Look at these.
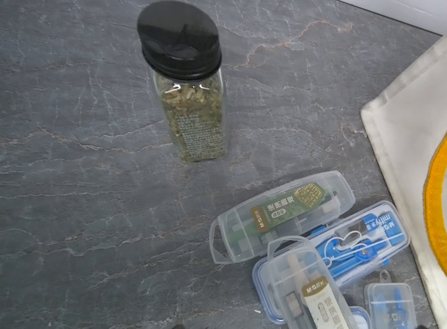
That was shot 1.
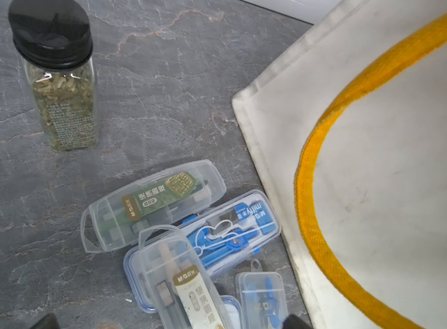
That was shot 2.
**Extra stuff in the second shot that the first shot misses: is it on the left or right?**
Right.

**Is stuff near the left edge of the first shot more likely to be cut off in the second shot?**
Yes.

